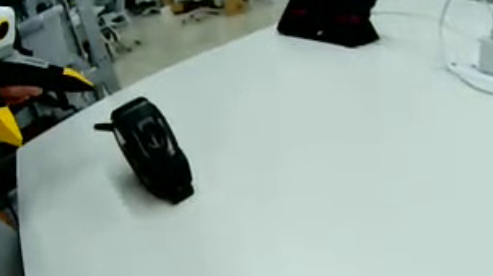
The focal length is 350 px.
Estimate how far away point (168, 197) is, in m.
0.312
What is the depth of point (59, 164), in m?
0.415
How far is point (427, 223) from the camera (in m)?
0.234
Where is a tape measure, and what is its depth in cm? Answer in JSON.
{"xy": [152, 151], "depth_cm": 29.5}
